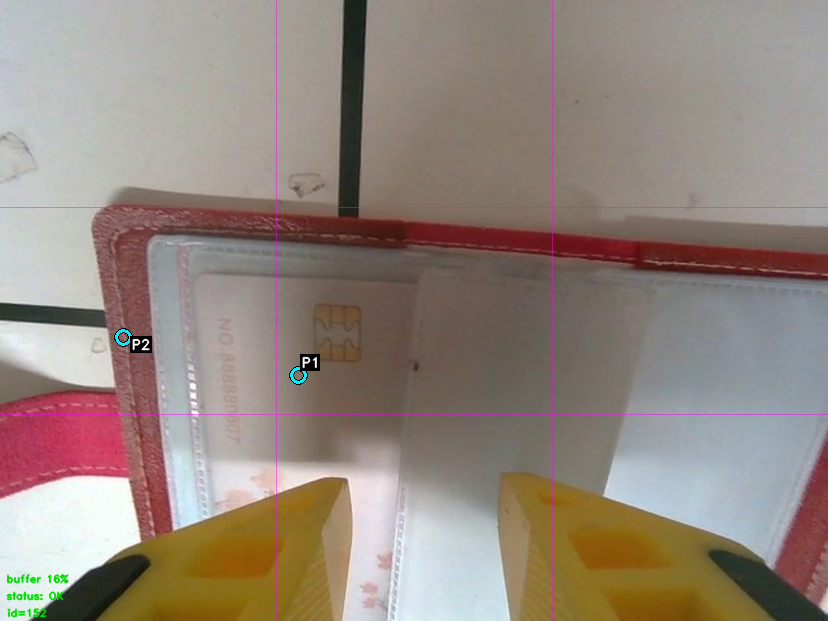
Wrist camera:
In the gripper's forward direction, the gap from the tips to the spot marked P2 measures 2 cm.
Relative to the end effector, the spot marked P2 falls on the left.
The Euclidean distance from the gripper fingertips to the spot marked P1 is 3 cm.
